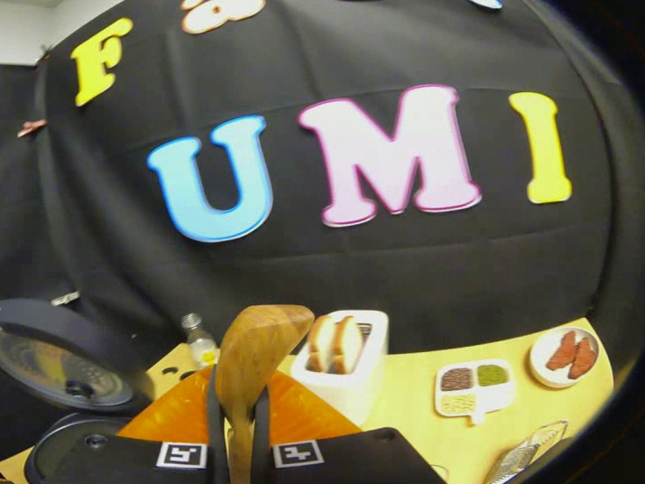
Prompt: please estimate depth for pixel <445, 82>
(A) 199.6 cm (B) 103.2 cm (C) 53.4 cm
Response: (C)

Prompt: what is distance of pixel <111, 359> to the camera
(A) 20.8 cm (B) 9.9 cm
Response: (A)

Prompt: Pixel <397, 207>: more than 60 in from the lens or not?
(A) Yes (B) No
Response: (B)

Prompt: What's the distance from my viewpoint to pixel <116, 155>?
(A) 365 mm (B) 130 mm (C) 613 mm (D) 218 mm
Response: (C)

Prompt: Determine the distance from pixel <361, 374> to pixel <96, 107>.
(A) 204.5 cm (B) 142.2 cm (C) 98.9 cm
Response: (C)

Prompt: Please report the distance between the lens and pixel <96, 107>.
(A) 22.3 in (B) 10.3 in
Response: (A)

